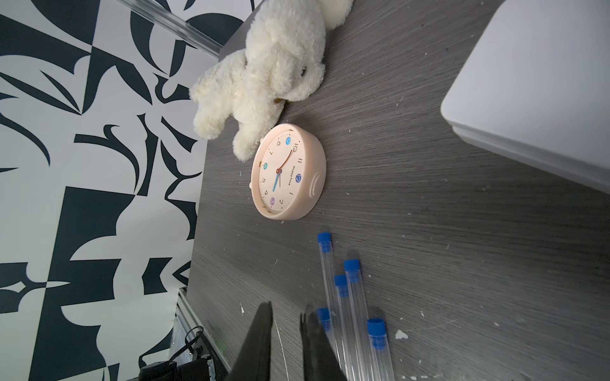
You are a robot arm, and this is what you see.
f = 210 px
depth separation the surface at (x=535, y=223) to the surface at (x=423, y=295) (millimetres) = 41
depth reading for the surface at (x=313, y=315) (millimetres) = 83
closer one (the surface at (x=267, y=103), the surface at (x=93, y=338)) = surface at (x=267, y=103)
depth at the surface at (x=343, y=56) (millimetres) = 269
